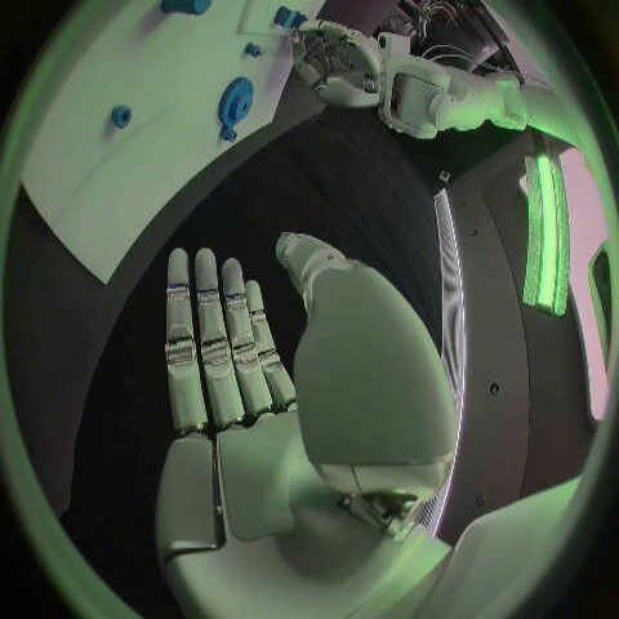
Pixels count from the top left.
camera range to pixel (164, 218)	7.9 in.
estimated depth of pixel (179, 179)	7.1 in.
depth at pixel (445, 293)	54.6 in.
camera depth of pixel (228, 185)	12.8 in.
pixel (196, 236)/pixel (240, 169) farther from lens	Pixel (240, 169).
distance from camera to pixel (451, 328)	48.2 in.
